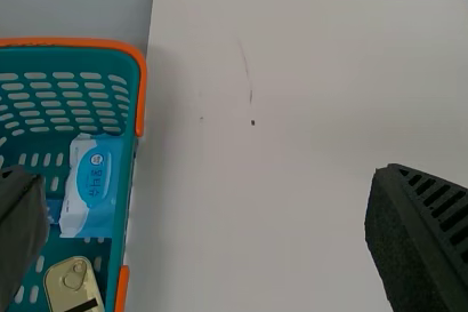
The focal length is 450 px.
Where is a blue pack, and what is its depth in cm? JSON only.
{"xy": [89, 205], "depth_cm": 54.9}
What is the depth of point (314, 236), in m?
0.45
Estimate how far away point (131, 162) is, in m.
0.42
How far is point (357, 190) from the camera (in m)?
0.47
